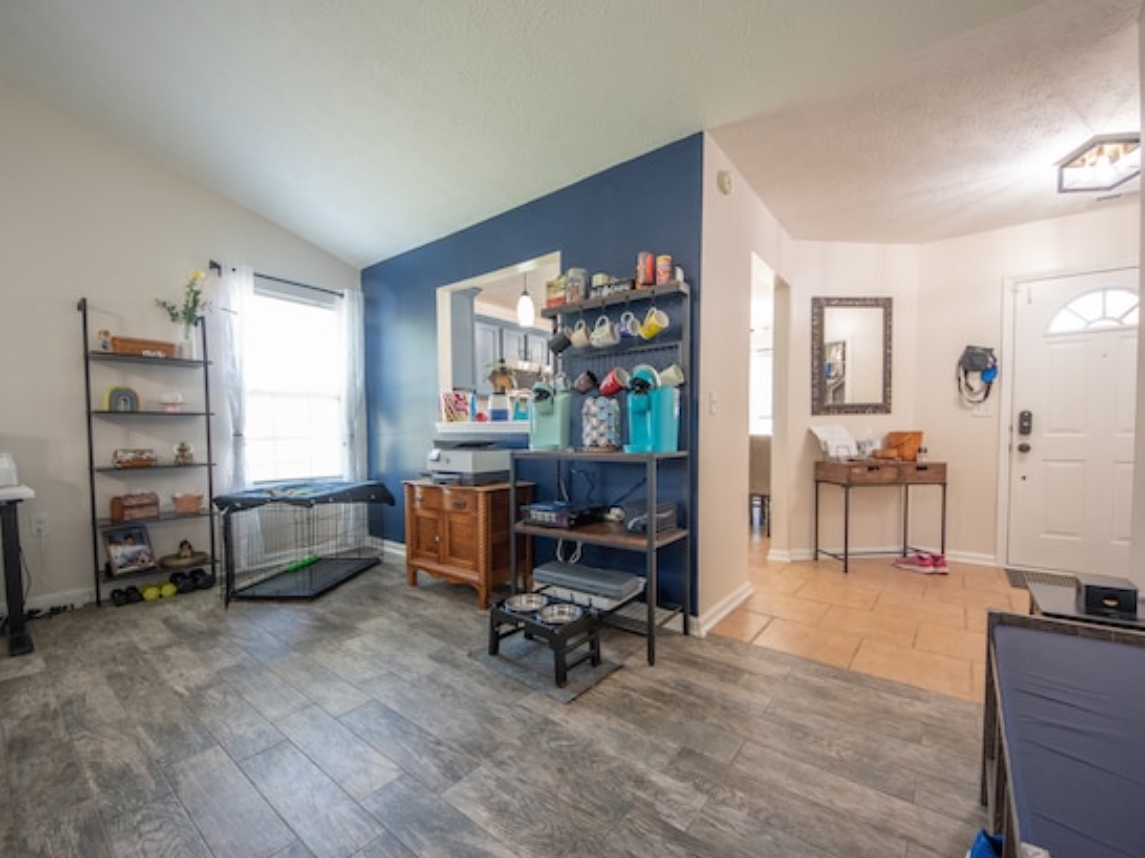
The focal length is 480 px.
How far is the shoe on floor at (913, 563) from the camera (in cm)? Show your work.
Opposite edges: (893, 564), (937, 568)
True size ~ 33.6 cm
Apparent size = sqrt((937 - 893)**2 + (568 - 564)**2) = 44 px
Depth = focal length * true size / apparent size = 480 * 33.6 / 44 = 366.5 cm
